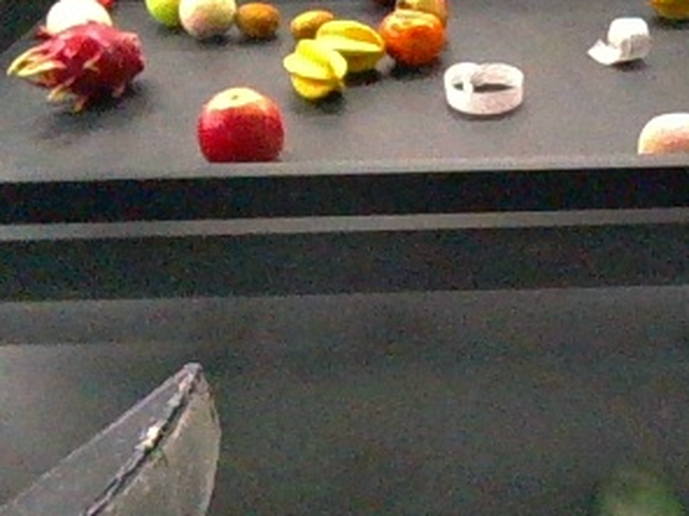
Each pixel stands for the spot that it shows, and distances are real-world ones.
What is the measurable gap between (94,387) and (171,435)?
73.4cm

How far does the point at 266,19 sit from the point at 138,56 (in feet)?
0.670

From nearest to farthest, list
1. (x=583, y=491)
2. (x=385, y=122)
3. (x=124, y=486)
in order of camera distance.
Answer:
(x=124, y=486), (x=583, y=491), (x=385, y=122)

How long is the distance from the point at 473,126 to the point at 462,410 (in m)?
0.469

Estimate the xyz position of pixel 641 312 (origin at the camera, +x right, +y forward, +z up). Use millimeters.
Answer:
(258, 787, -49)

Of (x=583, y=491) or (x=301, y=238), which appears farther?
(x=301, y=238)

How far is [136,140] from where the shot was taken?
1.151m

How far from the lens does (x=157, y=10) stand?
57.04 inches

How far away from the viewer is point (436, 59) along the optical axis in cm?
126.1

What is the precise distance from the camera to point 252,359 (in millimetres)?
803

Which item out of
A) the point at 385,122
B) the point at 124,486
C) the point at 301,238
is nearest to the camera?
the point at 124,486

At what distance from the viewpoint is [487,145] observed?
1.056 meters

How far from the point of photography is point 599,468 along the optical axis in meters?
0.655

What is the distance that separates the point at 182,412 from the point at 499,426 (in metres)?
0.632

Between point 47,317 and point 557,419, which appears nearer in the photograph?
point 557,419

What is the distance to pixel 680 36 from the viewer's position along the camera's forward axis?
1.262 metres

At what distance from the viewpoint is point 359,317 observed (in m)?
0.831

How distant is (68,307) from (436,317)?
33.4 centimetres

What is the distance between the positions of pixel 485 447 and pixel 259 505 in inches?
6.45

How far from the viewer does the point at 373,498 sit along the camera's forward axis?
2.182 feet

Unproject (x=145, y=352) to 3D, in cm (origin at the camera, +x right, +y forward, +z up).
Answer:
(-16.4, 82.6, -7.8)

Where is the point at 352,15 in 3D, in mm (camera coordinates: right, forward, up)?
(13, 1429, 377)
